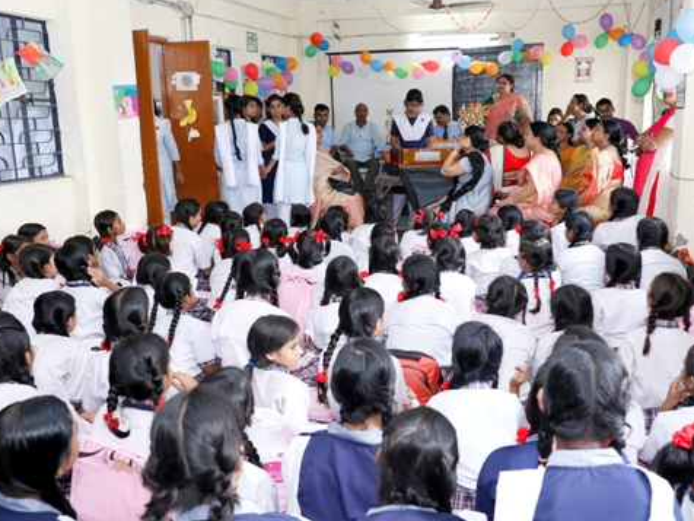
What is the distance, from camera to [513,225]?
4.49m

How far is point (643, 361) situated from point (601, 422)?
128 cm

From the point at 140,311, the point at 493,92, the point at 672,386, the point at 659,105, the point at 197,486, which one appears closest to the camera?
the point at 197,486

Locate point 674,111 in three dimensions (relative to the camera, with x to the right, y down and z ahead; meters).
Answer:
(2.31, -1.05, 4.92)

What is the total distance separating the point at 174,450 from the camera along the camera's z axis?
1.26m

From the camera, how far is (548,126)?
5.25m

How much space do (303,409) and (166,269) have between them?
57.0 inches

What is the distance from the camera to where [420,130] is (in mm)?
7498

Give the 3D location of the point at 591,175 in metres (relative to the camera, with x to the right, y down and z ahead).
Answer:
(1.72, -0.59, 4.92)

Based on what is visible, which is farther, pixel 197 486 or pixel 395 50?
pixel 395 50

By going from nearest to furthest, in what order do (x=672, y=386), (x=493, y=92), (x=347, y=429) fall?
(x=347, y=429)
(x=672, y=386)
(x=493, y=92)

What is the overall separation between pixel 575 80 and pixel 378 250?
641 cm

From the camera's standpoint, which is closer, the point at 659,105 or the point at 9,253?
the point at 9,253

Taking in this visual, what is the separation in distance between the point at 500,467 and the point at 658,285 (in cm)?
123

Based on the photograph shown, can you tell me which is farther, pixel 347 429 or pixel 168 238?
pixel 168 238

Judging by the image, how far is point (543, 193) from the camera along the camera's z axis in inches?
201

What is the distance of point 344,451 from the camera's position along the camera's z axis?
1.68 m

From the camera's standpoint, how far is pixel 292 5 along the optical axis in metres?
9.23

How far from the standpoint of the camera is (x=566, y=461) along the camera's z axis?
1.35 meters

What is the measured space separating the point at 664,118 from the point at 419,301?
324 centimetres

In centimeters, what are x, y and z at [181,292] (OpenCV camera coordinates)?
(-67, 13, 291)

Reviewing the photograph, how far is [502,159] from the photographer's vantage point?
18.5 feet

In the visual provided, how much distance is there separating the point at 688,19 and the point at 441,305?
8.08 feet
